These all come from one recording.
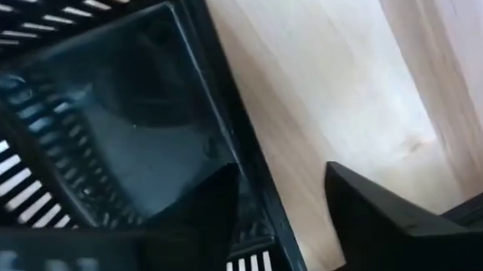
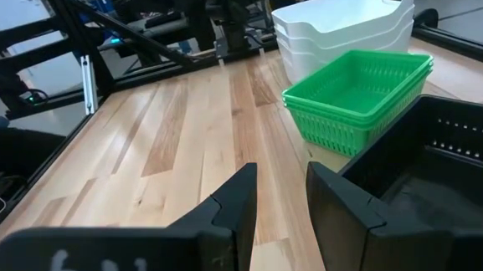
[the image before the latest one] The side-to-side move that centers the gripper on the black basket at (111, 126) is 7 cm to the left.
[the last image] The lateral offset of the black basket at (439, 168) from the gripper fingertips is 17 cm to the right.
